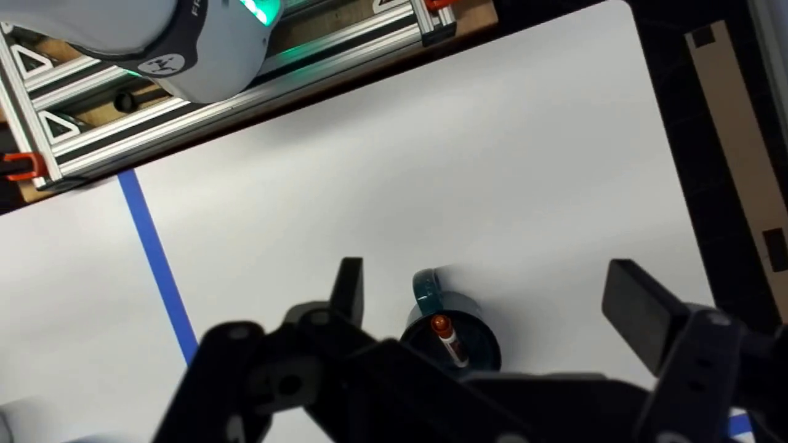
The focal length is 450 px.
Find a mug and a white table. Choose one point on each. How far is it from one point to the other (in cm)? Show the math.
Mug: at (428, 295), depth ≈ 45.9 cm
White table: at (462, 172), depth ≈ 51.9 cm
Gap in the image plane ≈ 13.8 cm
Depth gap = 51.9 - 45.9 = 6.0 cm
Distance = √(gap in the image plane² + depth gap²) = √(13.8² + 6.0²) = 15.0 cm
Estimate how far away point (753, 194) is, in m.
1.192
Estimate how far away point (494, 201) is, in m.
0.520
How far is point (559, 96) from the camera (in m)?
0.502
